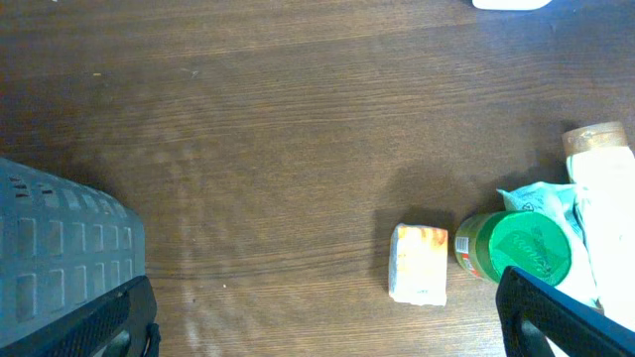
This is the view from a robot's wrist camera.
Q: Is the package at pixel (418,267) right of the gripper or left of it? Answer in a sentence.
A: Relative to the gripper, the package at pixel (418,267) is on the right.
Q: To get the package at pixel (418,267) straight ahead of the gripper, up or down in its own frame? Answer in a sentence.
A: In the gripper's frame, the vertical direction toward the package at pixel (418,267) is down.
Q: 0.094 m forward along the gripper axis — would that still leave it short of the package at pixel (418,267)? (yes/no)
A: yes
